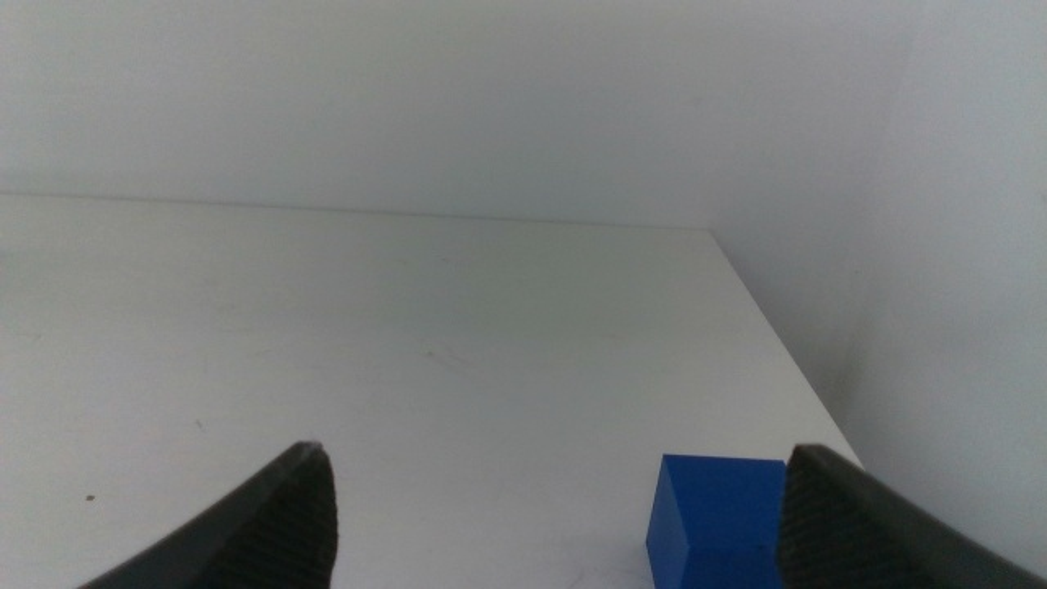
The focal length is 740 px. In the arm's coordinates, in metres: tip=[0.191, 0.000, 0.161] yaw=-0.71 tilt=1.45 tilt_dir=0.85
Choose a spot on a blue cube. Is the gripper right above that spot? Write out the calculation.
Blue cube: at (715, 522)
Spot straight below the gripper: below the picture
Error right in the picture ≈ 0.073 m
Error up in the picture ≈ 0.108 m
Picture right, in the arm's axes = (cos(yaw), sin(yaw)) = (cos(-0.71), sin(-0.71)) = (0.758, -0.652)
Picture up, in the arm's axes = (-sin(yaw), cos(yaw)) = (0.652, 0.758)
Move = error right × picture right + error up × picture up = 0.073 × (0.758, -0.652) + 0.108 × (0.652, 0.758) = (0.126, 0.034) m
Goal = tip + move = (0.191, 0.000) + (0.126, 0.034) = (0.317, 0.034) m
Distance to move = √(0.126² + 0.034²) = 0.131 m
Lined up (within 0.02 m)? 0.131 ≥ 0.02, so no
